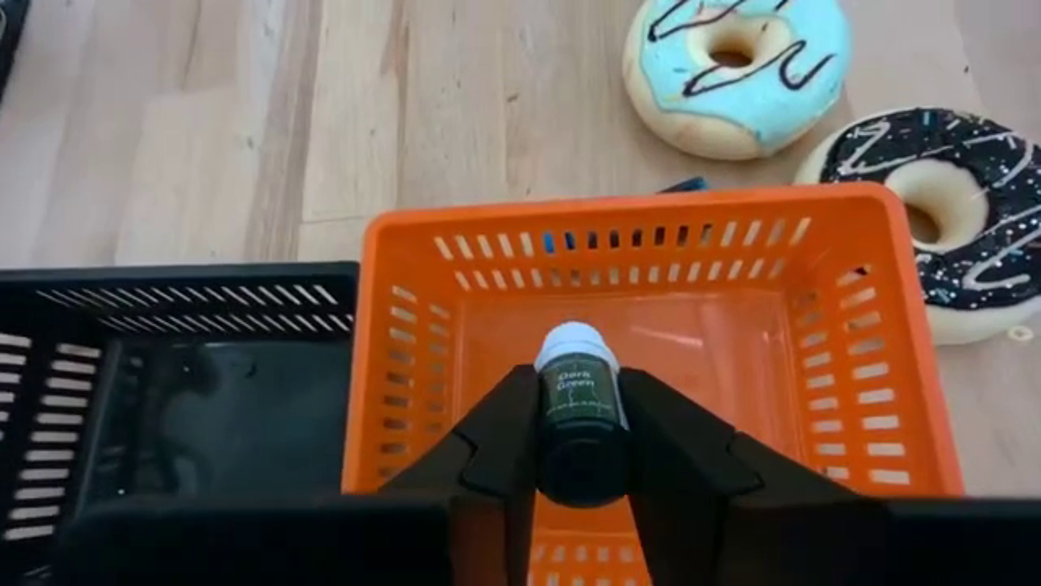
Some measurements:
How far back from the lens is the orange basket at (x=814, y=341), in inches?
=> 7 inches
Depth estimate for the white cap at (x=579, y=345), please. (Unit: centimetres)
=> 10 centimetres
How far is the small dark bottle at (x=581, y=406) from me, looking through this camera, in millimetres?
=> 85 millimetres
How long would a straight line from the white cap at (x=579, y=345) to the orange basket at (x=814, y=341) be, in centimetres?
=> 11 centimetres
